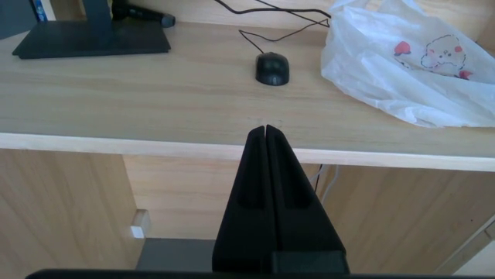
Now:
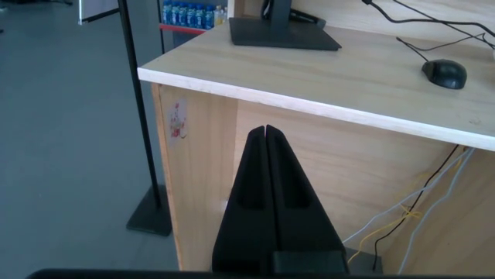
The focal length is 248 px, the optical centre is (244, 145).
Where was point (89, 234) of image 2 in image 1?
out of view
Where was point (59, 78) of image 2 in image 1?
out of view
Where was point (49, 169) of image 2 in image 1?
out of view
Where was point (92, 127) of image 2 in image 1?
out of view
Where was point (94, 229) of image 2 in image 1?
out of view
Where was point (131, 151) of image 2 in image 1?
hidden
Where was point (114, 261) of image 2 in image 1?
out of view
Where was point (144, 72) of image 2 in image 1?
out of view
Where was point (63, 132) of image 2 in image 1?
out of view
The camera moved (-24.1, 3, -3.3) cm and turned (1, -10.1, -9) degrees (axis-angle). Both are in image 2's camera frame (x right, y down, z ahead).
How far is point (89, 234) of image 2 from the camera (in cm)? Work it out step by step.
In image 1: out of view, so can't triangulate
Depth by eye ≈ 114.8 cm
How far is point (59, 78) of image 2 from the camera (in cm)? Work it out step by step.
In image 1: out of view, so can't triangulate
Depth by eye ≈ 210.3 cm
